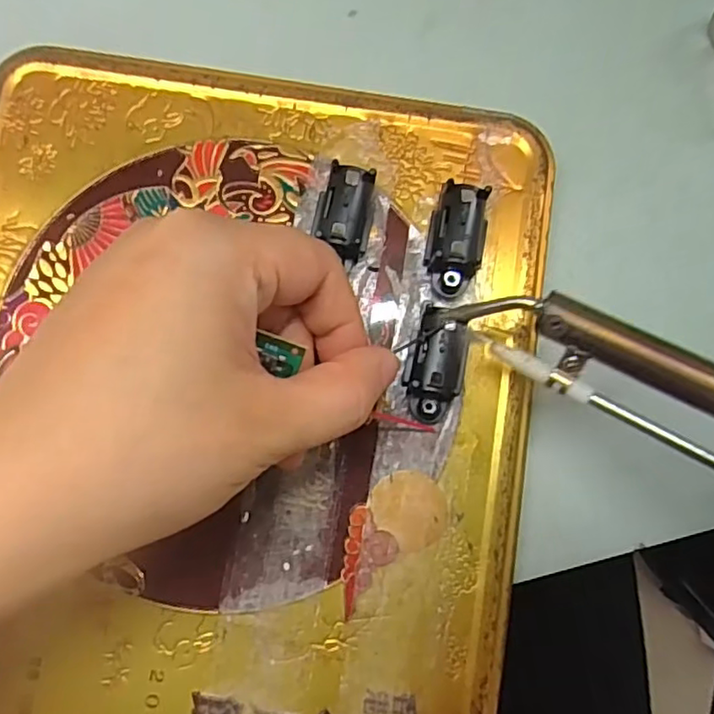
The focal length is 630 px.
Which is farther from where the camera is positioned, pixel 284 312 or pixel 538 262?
pixel 538 262

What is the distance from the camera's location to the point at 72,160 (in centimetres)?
20.6

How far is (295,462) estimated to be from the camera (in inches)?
7.61

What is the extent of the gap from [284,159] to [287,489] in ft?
0.351

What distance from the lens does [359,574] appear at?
7.43 inches

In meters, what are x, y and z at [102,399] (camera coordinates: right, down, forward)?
(-0.051, 0.009, 0.125)

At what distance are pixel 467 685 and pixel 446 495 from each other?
0.182ft

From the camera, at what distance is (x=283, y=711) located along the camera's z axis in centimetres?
18.3

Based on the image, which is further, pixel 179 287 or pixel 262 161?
pixel 262 161

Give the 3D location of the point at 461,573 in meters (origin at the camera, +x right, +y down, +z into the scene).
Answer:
(0.032, 0.066, 0.191)

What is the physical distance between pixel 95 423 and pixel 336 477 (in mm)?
86

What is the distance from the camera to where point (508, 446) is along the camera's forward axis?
0.195 meters

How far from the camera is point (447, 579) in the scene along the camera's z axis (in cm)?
19.0

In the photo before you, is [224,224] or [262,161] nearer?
[224,224]

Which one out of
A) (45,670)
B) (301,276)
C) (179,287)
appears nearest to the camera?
(179,287)

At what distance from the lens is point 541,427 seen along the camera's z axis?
0.209 m

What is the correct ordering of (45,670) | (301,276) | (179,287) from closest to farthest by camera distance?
1. (179,287)
2. (301,276)
3. (45,670)

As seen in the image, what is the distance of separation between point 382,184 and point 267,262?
7.6 cm

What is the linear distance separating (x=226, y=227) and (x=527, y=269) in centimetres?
10.4

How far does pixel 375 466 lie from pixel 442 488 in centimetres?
2.2

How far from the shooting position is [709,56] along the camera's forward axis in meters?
0.229

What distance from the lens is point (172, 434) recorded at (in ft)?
0.421

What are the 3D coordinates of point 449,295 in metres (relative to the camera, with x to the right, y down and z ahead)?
(0.029, -0.019, 0.198)
